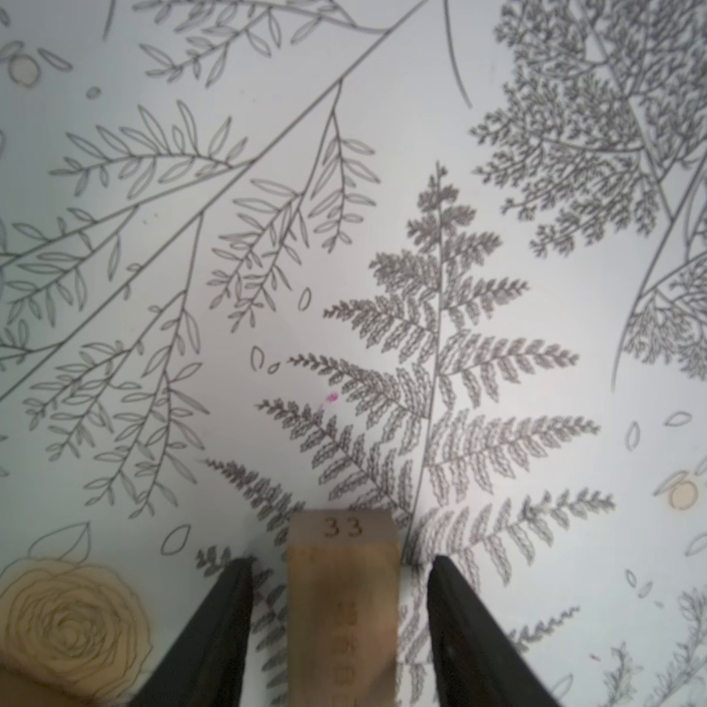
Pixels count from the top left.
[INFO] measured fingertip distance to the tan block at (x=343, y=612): 0.010 m
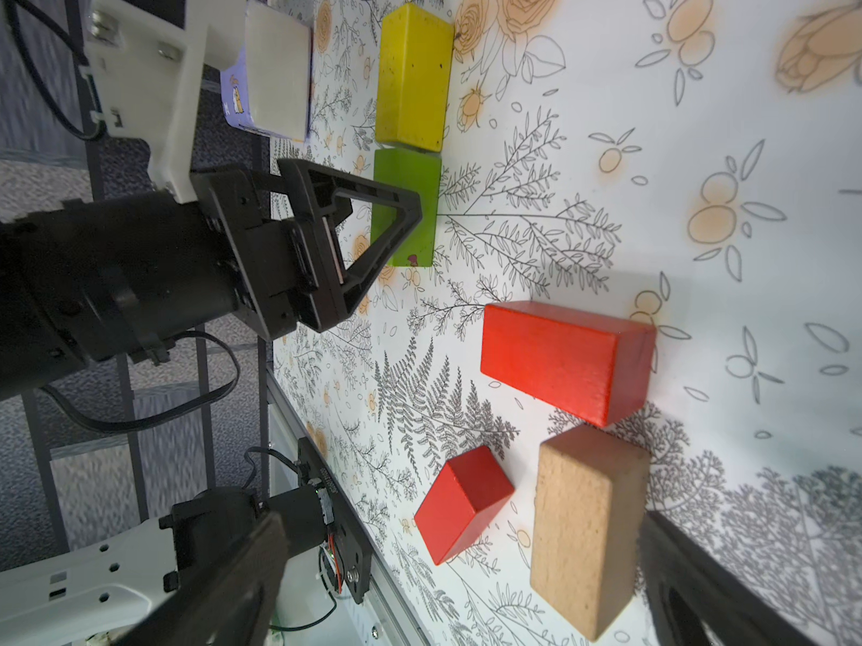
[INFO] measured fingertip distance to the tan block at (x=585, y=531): 0.055 m
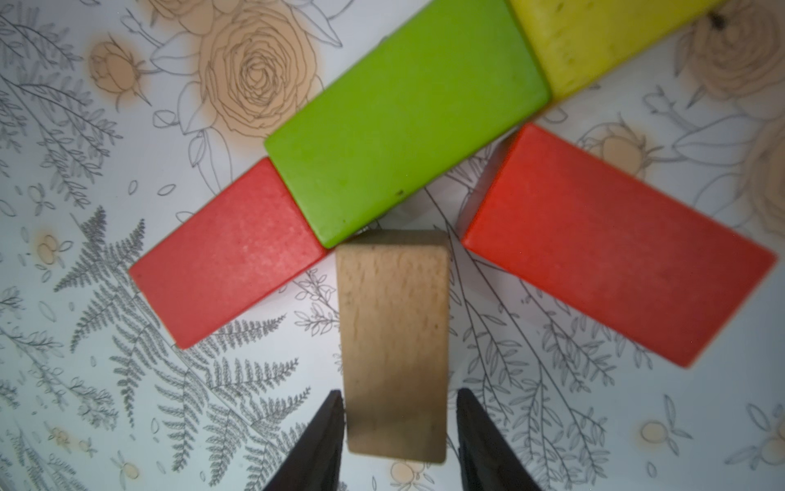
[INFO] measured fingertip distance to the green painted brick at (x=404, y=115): 0.085 m
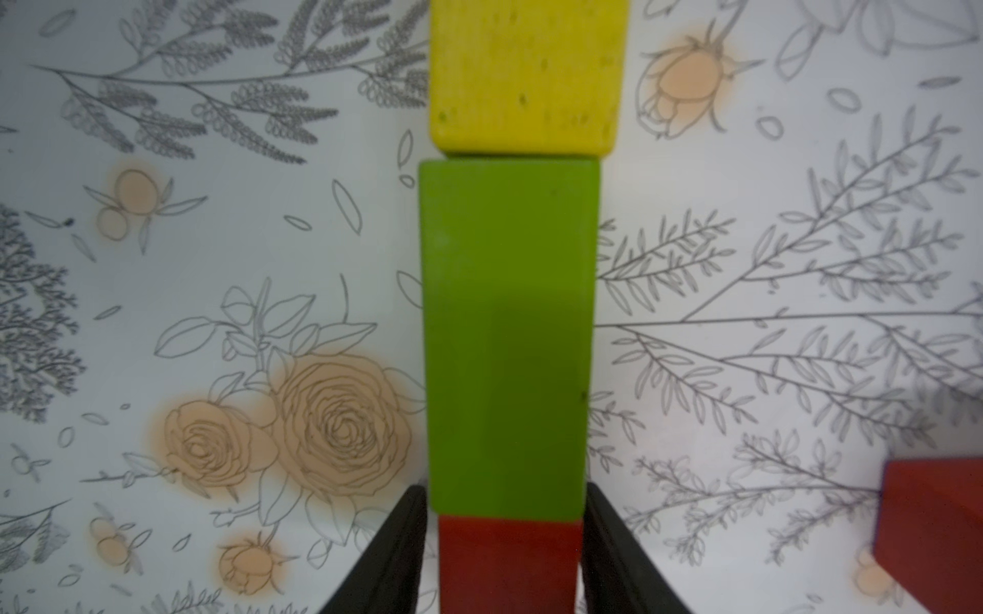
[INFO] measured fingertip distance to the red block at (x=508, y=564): 0.022 m
